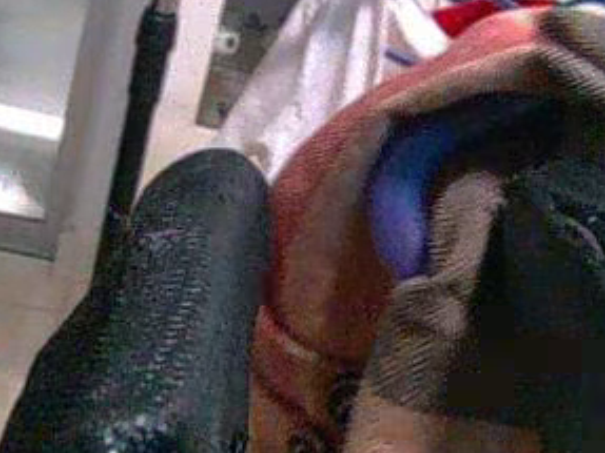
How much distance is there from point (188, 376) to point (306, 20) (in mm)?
729

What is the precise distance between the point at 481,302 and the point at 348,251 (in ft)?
0.065

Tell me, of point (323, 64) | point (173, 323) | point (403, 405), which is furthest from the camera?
point (323, 64)

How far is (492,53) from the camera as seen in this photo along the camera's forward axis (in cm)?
10.5

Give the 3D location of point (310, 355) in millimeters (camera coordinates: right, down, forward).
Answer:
(1, 16, 108)

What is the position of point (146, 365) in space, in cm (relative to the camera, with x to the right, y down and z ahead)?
(-1.1, 1.0, 6.2)

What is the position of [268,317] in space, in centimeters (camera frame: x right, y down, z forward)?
(-0.4, 1.1, 10.6)

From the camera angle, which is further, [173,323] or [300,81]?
[300,81]

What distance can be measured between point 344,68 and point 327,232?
2.167 feet

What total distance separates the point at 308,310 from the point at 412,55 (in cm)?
64.3

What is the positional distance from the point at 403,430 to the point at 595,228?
0.105 feet

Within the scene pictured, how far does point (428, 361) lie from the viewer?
0.305ft

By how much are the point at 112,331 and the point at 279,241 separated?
0.142 ft

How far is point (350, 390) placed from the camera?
10.7 cm

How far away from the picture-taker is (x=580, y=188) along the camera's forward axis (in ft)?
0.271

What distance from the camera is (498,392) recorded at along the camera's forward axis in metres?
0.092

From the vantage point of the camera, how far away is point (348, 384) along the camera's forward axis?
0.107 meters

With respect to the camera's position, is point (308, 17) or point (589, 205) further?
point (308, 17)

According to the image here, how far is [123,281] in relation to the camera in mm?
71

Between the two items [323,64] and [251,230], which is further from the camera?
[323,64]

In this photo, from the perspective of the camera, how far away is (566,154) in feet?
0.330

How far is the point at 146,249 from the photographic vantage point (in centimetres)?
7.4

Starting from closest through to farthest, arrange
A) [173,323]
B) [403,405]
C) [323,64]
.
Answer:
[173,323] < [403,405] < [323,64]
